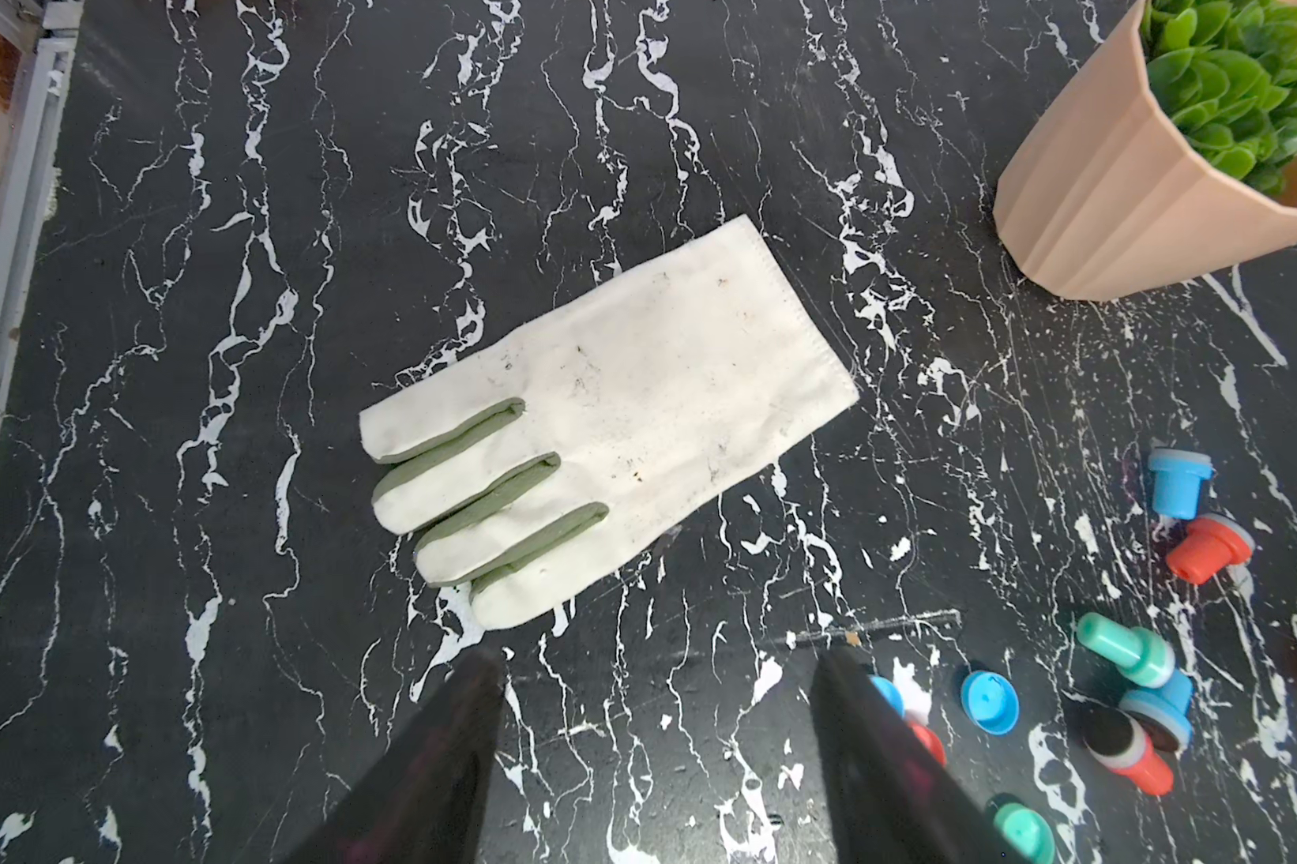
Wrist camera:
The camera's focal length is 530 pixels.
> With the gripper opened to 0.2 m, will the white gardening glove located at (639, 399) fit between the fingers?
yes
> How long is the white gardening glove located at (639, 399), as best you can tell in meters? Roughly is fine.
0.24 m
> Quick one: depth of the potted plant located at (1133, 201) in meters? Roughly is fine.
0.25 m
